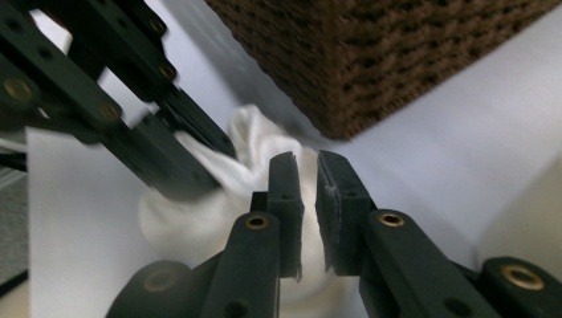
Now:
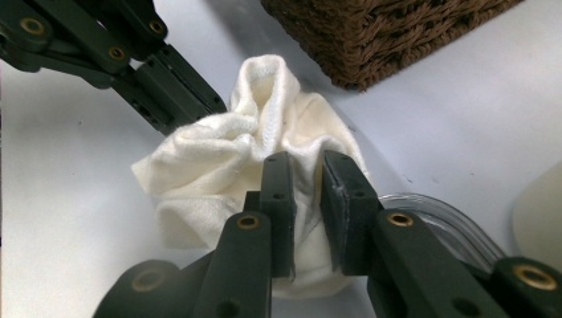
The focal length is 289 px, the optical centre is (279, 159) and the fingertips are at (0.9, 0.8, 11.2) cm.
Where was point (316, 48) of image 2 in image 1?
[305, 106]
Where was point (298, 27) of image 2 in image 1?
[290, 88]
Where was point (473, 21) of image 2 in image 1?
[437, 78]
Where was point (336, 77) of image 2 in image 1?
[323, 130]
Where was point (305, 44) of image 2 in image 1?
[297, 102]
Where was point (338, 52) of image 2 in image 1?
[324, 111]
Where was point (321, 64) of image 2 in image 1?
[311, 120]
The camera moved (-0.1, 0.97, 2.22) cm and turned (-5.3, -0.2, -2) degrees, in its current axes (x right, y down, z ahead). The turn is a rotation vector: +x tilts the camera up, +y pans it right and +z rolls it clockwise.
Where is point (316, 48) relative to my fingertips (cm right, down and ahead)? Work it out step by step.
Match in image 1: (305, 106)
Lens distortion: small
Without the rotation = (305, 106) rotated by (5.3, 0.2, 2) degrees = (309, 79)
Parallax in y = 79 - 48 = 31 px
Pixels from centre = 79 - 159 = -80 px
Depth = (focal length * move down - pixels from centre * move ahead) / parallax = (289 * 0.97 - (-80) * 2.22) / 31 = (280.33 - (-177.6)) / 31 = 457.93 / 31 = 14.8 cm
Right of the camera = (x - centre x) * depth / focal length = (316 - 279) * 14.8 / 289 = 1.9 cm
Down from the camera = (y - centre y) * depth / focal length = (48 - 159) * 14.8 / 289 = -5.7 cm
Offset = (right, down, depth) - fingertips = (1.9, -5.7, 14.8) - (0.9, 0.8, 11.2) = (1.0, -6.5, 3.6) cm
Between the fingers? no
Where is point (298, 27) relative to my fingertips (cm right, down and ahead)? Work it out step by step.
Match in image 1: (290, 88)
Lens distortion: small
Without the rotation = (290, 88) rotated by (5.3, 0.2, 2) degrees = (294, 59)
Parallax in y = 59 - 27 = 32 px
Pixels from centre = 59 - 159 = -100 px
Depth = (focal length * move down - pixels from centre * move ahead) / parallax = (289 * 0.97 - (-100) * 2.22) / 32 = (280.33 - (-222)) / 32 = 502.33 / 32 = 15.7 cm
Right of the camera = (x - centre x) * depth / focal length = (298 - 279) * 15.7 / 289 = 1.0 cm
Down from the camera = (y - centre y) * depth / focal length = (27 - 159) * 15.7 / 289 = -7.2 cm
Offset = (right, down, depth) - fingertips = (1.0, -7.2, 15.7) - (0.9, 0.8, 11.2) = (0.1, -8.0, 4.5) cm
Between the fingers? no
